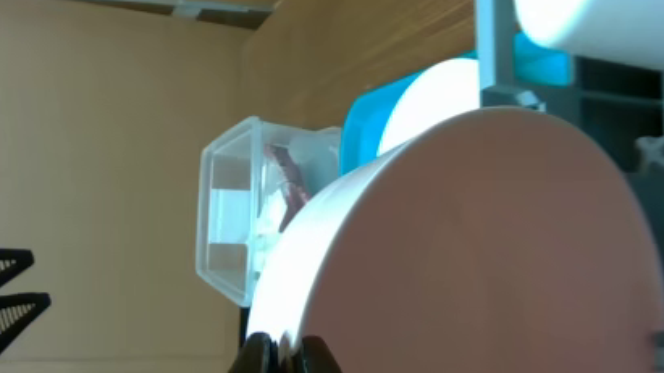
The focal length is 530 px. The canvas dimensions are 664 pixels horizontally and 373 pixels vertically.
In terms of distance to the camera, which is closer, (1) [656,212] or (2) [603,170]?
(2) [603,170]

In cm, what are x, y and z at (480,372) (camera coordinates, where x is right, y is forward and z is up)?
(3.5, 13.0, -4.4)

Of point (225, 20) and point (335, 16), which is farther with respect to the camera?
point (225, 20)

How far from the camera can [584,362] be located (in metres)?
0.14

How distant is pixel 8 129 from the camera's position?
90.5cm

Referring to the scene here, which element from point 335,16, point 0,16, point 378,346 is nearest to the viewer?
point 378,346

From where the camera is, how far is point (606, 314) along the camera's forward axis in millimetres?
137

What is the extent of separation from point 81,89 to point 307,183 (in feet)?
2.15

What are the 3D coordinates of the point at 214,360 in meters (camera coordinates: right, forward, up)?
(-0.241, 1.058, -0.355)

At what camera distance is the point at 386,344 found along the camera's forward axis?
12.3 cm

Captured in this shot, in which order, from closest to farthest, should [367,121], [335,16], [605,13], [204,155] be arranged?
[605,13]
[367,121]
[335,16]
[204,155]

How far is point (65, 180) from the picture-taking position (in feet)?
3.10

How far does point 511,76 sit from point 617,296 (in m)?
0.09

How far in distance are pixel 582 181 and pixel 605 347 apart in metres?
0.04

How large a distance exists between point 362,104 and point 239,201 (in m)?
0.36

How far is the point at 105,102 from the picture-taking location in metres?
0.97

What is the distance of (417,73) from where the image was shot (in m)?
0.41

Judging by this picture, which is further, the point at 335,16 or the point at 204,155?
the point at 204,155

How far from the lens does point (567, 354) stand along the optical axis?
13.5 cm

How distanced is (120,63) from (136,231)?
1.083ft

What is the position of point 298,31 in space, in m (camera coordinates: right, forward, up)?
(-0.048, 0.712, 0.213)

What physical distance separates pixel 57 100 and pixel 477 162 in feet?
3.25

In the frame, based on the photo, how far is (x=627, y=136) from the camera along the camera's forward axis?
221 mm
